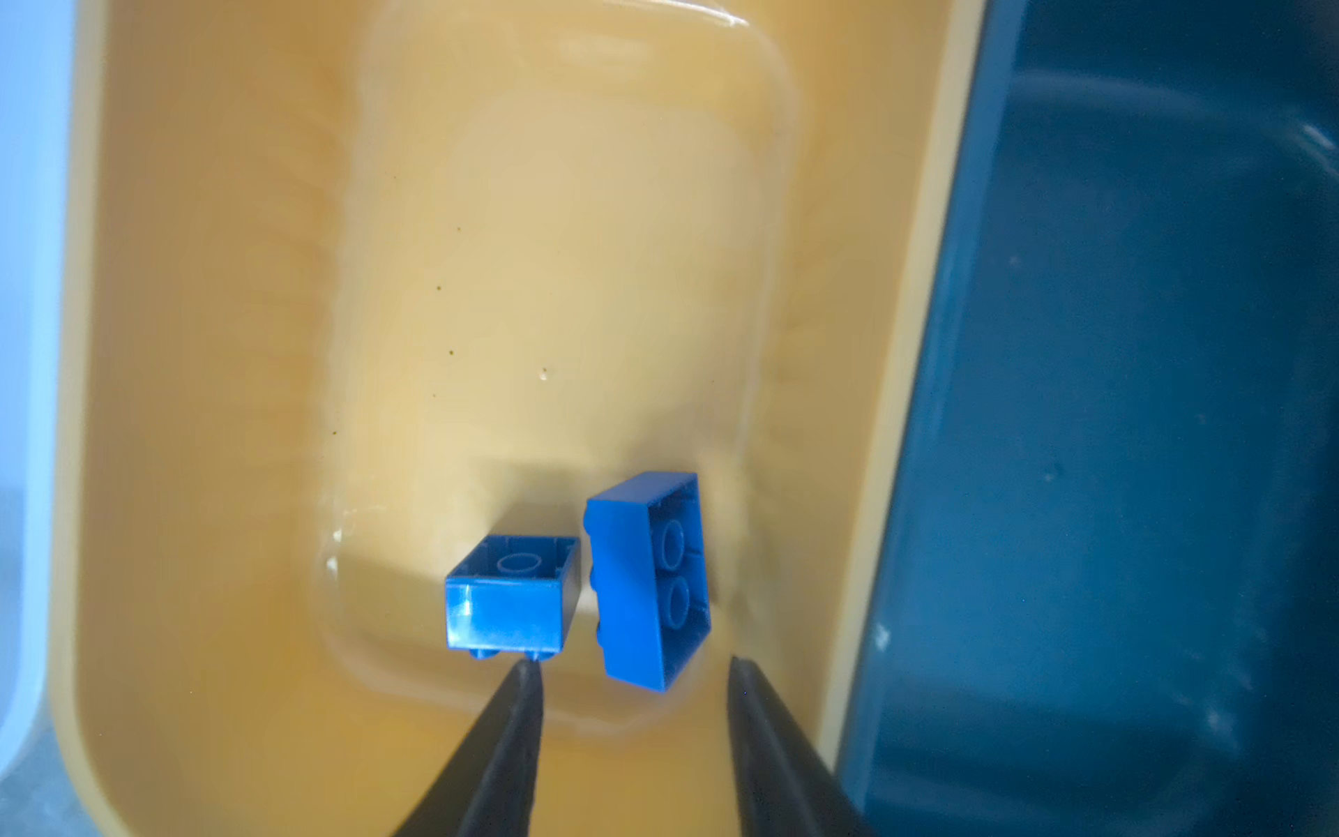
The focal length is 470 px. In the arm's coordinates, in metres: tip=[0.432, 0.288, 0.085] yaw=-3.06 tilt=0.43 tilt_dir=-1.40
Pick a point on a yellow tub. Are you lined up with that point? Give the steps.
Yellow tub: at (217, 362)
Going straight down, the gripper lands at: (634, 621)
Error right in the picture ≈ -0.106 m
Error up in the picture ≈ 0.063 m
Picture right, in the arm's axes = (cos(yaw), sin(yaw)) = (cos(-3.06), sin(-3.06)) = (-0.997, -0.082)
Picture up, in the arm's axes = (-sin(yaw), cos(yaw)) = (0.082, -0.997)
Move = error right · picture right + error up · picture up = -0.106 · (-0.997, -0.082) + 0.063 · (0.082, -0.997) = (0.111, -0.054) m
New position = tip + move = (0.432, 0.288) + (0.111, -0.054) = (0.543, 0.234) m
Length of the move = √(0.111² + (-0.054)²) = 0.123 m
Lined up (within 0.02 m)? 0.123 ≥ 0.02, so no
